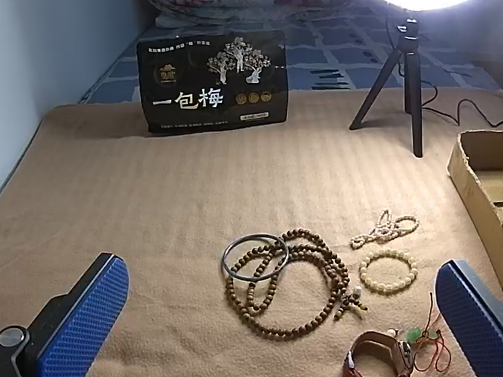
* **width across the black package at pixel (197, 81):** 0.156 m
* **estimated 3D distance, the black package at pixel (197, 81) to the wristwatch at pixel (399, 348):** 0.470 m
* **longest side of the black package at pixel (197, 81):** 0.237 m
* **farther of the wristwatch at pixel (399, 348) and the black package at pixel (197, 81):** the black package
